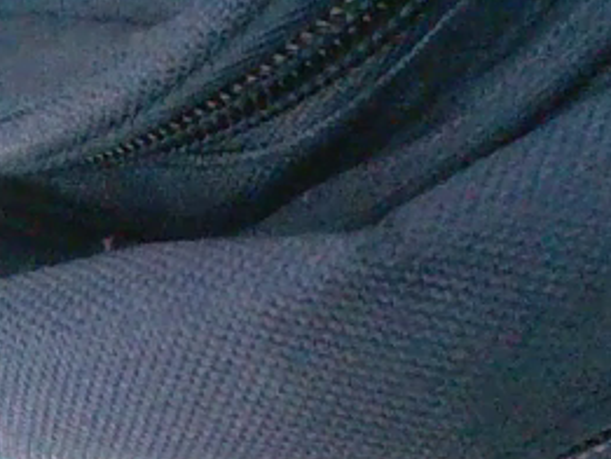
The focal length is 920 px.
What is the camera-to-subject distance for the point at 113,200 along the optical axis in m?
0.103

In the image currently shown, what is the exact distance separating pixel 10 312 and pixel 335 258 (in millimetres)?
32

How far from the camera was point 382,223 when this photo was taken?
7.7 centimetres

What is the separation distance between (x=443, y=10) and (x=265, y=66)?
1.8cm

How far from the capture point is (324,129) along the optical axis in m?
0.093

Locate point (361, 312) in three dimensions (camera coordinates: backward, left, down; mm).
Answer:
(-74, -4, 7)

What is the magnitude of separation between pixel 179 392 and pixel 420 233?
0.024 metres

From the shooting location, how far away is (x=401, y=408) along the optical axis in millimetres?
75

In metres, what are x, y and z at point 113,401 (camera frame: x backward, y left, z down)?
(-0.080, 0.017, 0.015)

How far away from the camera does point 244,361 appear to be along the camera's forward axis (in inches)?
2.98

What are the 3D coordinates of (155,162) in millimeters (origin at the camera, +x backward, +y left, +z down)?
(-97, 16, -7)

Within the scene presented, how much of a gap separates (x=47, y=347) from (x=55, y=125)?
2.5cm

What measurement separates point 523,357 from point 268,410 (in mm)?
21

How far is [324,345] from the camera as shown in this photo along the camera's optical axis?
0.244 feet

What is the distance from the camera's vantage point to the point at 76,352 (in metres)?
0.081

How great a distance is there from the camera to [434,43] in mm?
92

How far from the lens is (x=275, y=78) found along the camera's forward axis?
9.1 centimetres
